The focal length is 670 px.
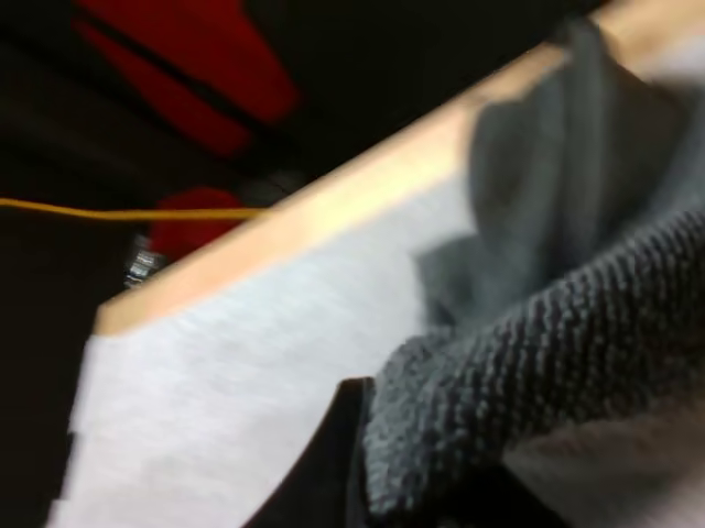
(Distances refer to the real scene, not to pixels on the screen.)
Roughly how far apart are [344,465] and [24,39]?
120.2 centimetres

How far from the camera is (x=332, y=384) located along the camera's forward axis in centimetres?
46.6

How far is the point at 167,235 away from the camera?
1266 millimetres

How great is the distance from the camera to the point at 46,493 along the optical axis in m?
1.11

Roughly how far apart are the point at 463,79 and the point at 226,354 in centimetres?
68.0

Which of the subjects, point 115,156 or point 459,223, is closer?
point 459,223

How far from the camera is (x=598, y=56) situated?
320 mm

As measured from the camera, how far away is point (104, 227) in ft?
3.92

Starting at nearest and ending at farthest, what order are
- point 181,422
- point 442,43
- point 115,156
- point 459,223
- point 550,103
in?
1. point 550,103
2. point 459,223
3. point 181,422
4. point 442,43
5. point 115,156

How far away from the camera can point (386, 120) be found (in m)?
1.17

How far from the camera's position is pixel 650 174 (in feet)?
1.00

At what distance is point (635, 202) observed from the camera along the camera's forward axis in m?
0.31

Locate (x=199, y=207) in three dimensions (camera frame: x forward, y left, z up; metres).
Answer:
(1.225, 0.293, 0.122)

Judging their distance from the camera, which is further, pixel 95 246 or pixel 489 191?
pixel 95 246

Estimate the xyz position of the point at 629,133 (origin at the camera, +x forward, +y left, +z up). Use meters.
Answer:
(0.311, -0.124, 0.065)

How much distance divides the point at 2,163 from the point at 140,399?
64.6cm

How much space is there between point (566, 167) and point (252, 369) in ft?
1.02

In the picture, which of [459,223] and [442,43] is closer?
[459,223]

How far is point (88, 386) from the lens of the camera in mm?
742

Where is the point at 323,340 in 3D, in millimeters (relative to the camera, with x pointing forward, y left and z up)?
(489, 27, -48)

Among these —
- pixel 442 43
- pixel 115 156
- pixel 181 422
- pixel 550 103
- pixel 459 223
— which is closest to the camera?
pixel 550 103

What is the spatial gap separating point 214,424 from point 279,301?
0.371 ft

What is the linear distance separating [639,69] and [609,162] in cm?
9.5
